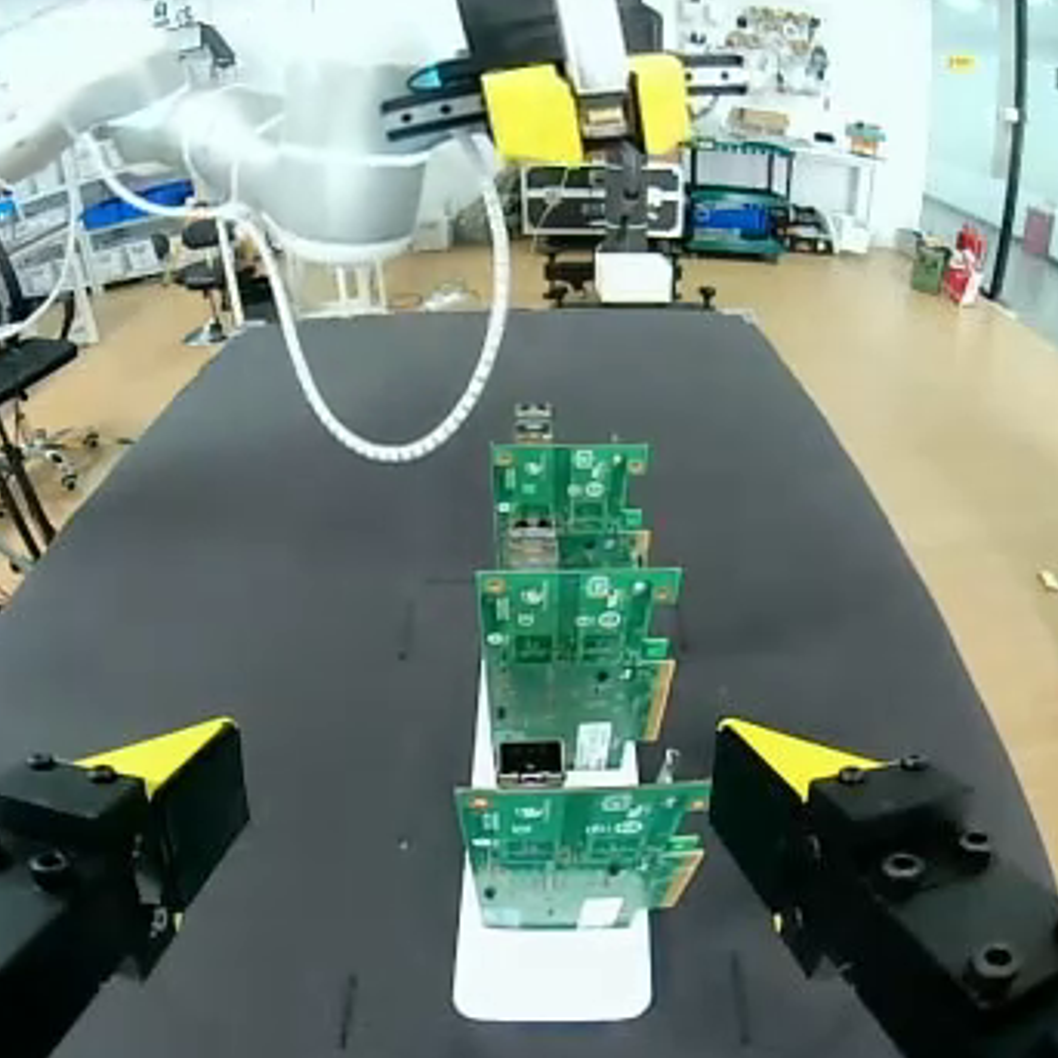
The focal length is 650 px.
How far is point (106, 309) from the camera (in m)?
3.656
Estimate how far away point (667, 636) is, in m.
0.368
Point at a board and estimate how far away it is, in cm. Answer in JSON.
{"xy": [566, 855], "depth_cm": 16.3}
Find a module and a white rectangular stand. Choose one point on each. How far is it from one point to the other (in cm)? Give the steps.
Module: at (581, 670), depth ~ 22.9 cm
White rectangular stand: at (513, 973), depth ~ 21.3 cm
Gap across the image ~ 13.2 cm
Depth gap = 22.9 - 21.3 = 1.6 cm
Distance = sqrt(gap across the image**2 + depth gap**2) = sqrt(13.2**2 + 1.6**2) = 13.3 cm
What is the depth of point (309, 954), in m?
0.221
